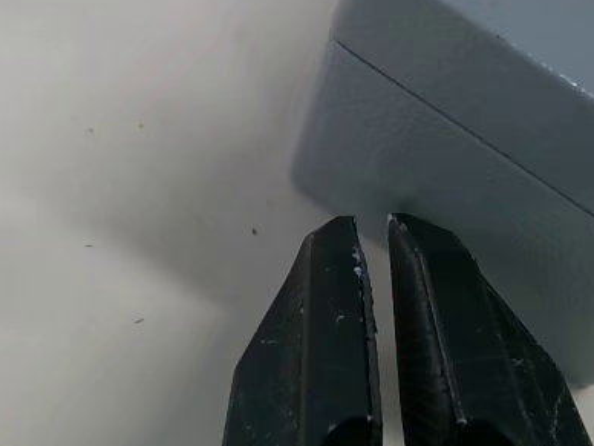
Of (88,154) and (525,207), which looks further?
(88,154)

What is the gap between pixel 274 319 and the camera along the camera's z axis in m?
0.07

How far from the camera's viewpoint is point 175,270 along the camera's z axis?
0.352 ft

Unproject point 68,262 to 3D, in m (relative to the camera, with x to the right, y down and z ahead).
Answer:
(-0.039, 0.007, 0.105)

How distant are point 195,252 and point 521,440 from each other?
0.07m

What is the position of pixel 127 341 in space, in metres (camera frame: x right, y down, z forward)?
(-0.028, 0.019, 0.101)

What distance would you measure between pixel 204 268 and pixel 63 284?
23 millimetres

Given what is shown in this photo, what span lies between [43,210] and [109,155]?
1.6 cm

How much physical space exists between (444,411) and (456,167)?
33 millimetres

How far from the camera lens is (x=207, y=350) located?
10.2cm

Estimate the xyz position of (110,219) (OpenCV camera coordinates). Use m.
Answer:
(-0.033, -0.001, 0.109)

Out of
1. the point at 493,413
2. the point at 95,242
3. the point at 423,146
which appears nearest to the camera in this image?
the point at 493,413

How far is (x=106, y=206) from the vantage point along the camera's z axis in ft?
0.36

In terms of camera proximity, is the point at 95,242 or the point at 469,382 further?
the point at 95,242

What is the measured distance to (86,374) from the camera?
0.320ft

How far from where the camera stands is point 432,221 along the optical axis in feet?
0.29

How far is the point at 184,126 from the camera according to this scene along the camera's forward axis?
12.0cm

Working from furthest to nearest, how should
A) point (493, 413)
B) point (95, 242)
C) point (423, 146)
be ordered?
point (95, 242), point (423, 146), point (493, 413)

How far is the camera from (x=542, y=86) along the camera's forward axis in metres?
0.07

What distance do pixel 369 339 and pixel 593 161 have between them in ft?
0.11

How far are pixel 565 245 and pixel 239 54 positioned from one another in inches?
3.19

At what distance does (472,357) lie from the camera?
6.4 centimetres

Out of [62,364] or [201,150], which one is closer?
[62,364]
